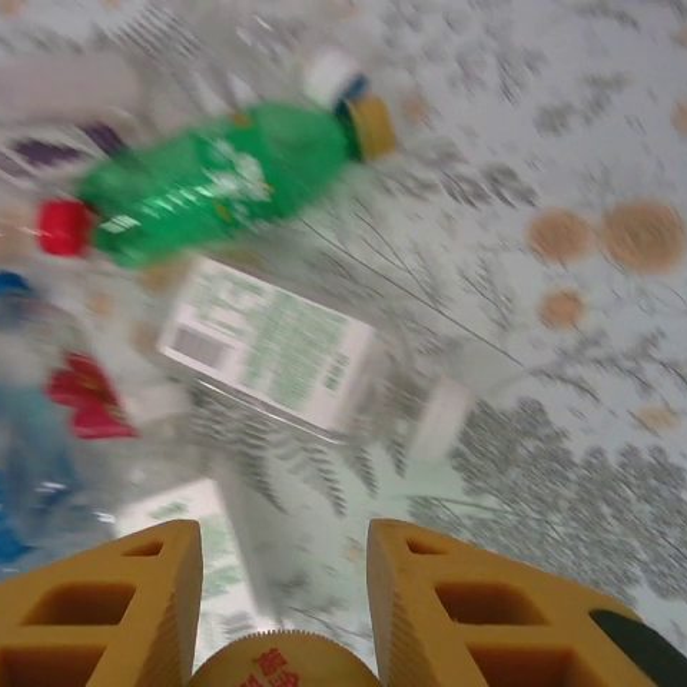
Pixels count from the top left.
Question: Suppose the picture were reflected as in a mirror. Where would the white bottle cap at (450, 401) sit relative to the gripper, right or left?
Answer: left

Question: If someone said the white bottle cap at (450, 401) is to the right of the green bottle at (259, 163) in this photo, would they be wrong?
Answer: no

